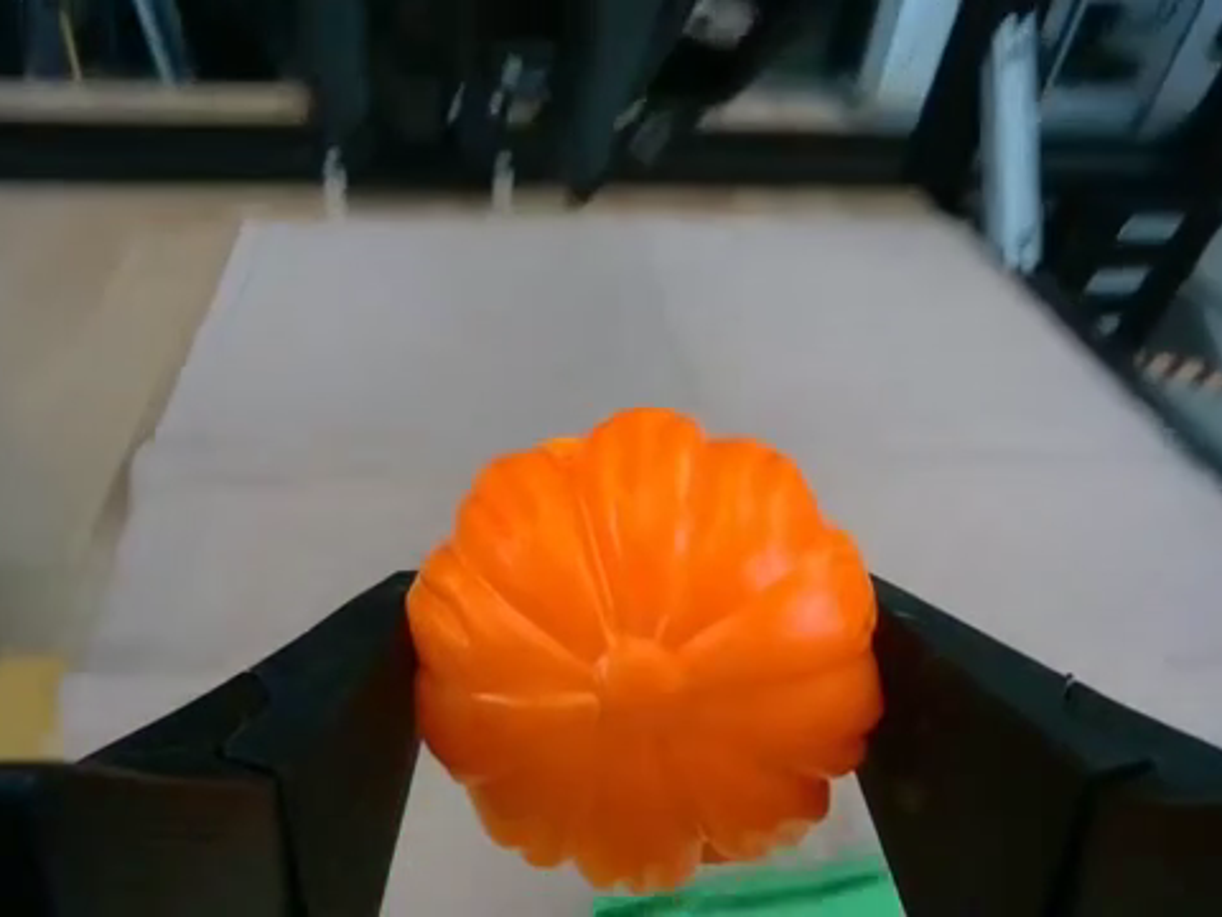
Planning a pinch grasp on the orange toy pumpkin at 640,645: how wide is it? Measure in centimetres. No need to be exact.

5 centimetres.

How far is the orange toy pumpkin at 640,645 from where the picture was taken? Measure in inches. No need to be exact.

3 inches.

